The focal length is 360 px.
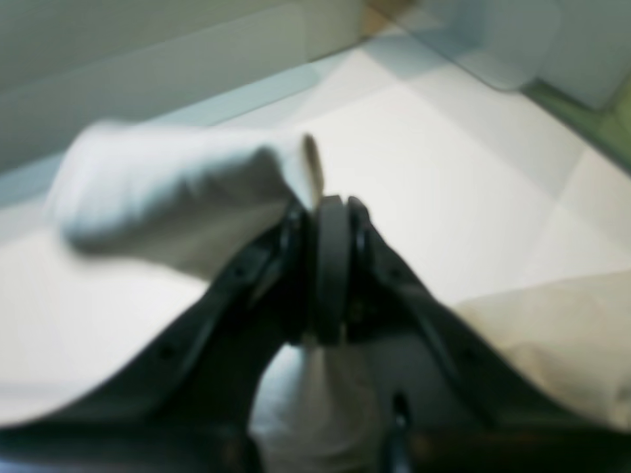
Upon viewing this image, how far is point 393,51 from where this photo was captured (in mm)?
571

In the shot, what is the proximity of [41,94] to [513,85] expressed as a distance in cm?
63.3

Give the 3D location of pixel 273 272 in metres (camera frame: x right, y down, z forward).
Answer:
(-0.010, 0.009, 0.087)

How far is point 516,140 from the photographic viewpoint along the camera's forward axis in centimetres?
45.7

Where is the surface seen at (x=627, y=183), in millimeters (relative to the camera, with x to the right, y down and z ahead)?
(366, -62, 412)

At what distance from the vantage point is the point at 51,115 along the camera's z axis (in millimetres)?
474

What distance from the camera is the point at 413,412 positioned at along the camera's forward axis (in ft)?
0.23

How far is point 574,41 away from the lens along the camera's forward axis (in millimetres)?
442

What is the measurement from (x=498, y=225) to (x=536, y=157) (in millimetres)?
121

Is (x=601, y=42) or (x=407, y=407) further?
(x=601, y=42)

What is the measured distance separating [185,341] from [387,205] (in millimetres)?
376

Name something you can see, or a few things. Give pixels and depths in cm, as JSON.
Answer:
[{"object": "table", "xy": [483, 217], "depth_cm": 40.0}]

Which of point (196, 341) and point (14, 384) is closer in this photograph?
point (196, 341)

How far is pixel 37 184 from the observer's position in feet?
1.57

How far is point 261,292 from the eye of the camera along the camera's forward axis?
8.3 centimetres

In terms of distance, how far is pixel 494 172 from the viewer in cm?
43.1

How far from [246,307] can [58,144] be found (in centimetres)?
56.9

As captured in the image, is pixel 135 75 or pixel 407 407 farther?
pixel 135 75
